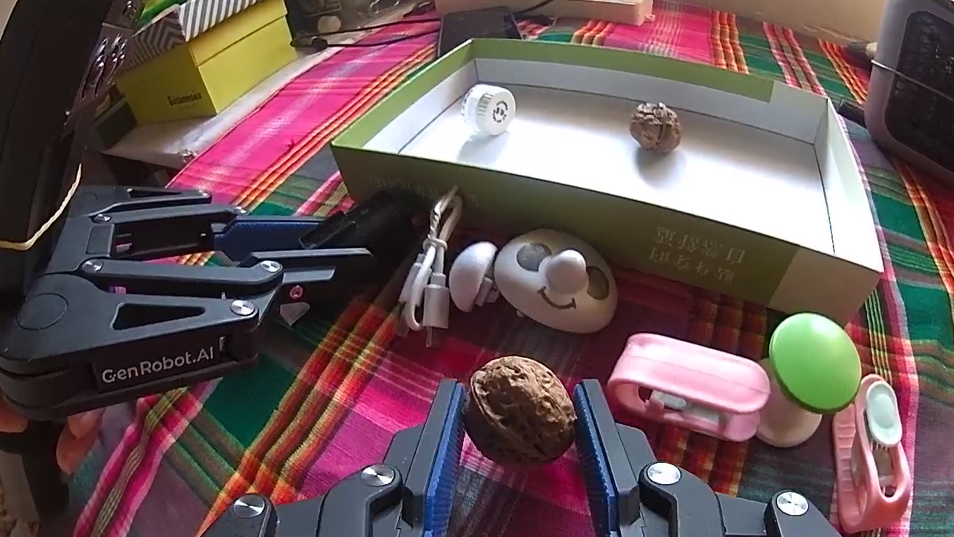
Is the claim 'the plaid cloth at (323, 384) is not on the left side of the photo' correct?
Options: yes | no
no
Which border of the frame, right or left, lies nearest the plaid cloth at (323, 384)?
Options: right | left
left
